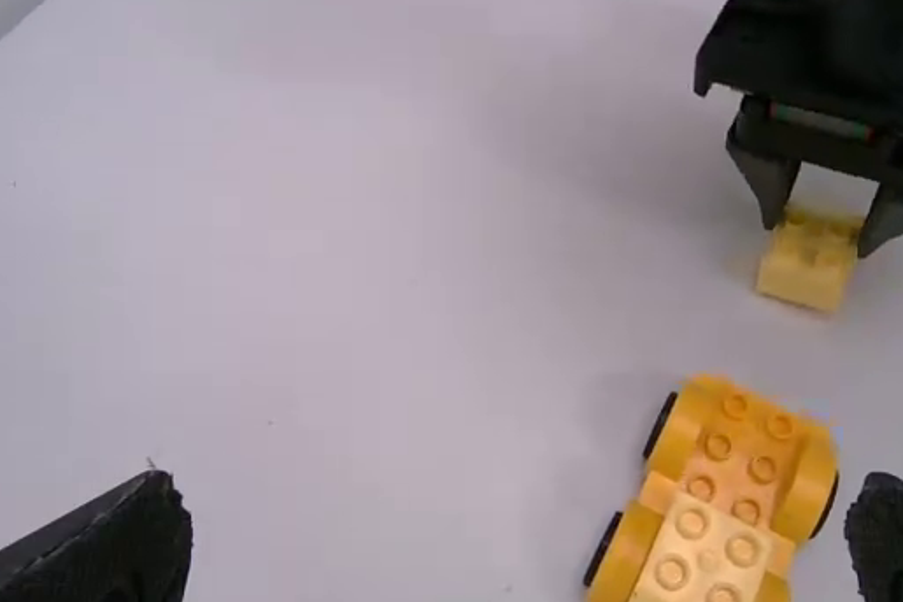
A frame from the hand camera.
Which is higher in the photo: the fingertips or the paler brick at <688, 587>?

The fingertips

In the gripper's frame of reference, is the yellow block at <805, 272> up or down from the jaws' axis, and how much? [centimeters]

Down 4.8 cm

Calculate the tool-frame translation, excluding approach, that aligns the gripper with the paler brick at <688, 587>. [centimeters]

Right 5.2 cm and down 9.9 cm

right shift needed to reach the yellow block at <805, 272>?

Yes

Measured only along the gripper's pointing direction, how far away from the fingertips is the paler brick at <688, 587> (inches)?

2.6 in

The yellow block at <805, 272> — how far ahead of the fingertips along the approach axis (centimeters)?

16.9 cm

